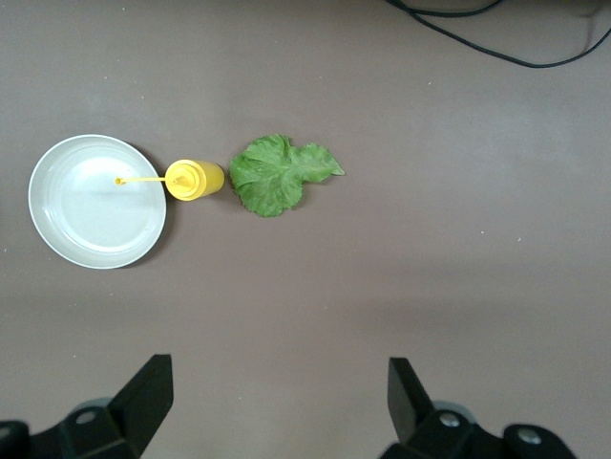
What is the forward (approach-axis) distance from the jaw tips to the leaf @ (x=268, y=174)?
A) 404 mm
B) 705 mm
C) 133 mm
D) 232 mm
A

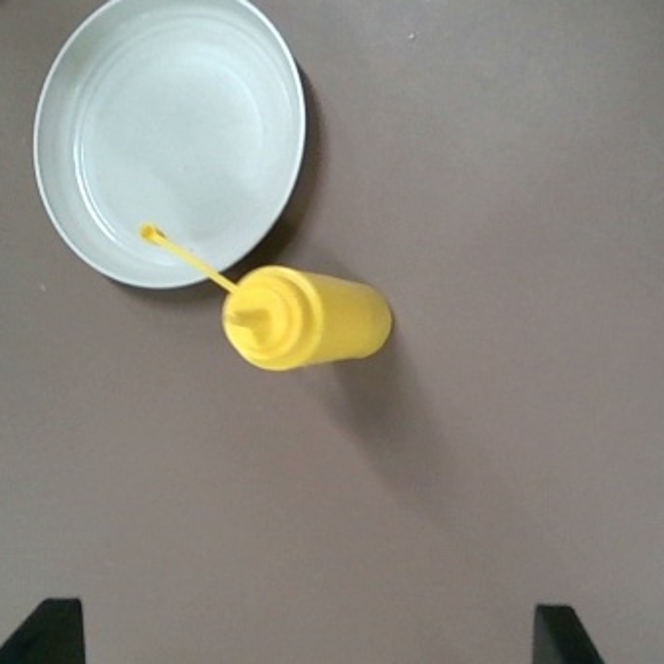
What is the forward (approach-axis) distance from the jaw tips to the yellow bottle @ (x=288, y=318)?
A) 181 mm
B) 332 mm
A

